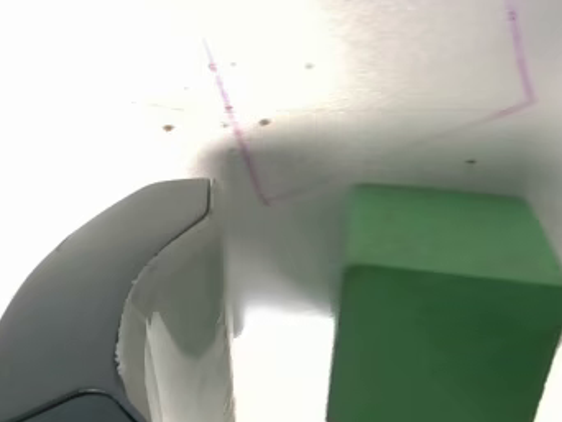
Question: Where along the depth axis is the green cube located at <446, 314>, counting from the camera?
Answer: 12.0 cm

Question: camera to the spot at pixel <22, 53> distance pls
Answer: 14.9 cm

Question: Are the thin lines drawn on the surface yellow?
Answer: No, the lines on the surface are purple.

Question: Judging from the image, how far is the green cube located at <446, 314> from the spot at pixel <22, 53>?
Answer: 11.1 cm

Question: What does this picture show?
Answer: It shows a close view of a grey gripper finger beside a green block on a light surface with purple lines drawn on it.

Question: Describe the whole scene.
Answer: A green block sits on a pale, shiny surface at the lower right, with a grey gripper finger at the lower left. Faint purple lines and a few small dark specks mark the surface. Bright light washes out the upper left of the view.

